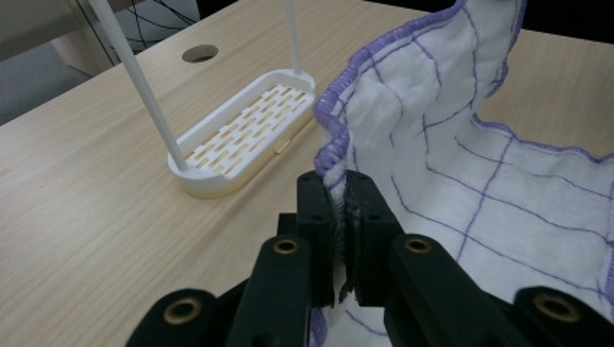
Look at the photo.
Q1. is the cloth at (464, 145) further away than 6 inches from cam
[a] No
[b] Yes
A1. [b]

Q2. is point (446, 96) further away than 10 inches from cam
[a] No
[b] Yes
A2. [a]

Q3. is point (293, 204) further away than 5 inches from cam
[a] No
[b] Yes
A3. [b]

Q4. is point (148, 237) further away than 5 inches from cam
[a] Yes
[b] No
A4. [a]

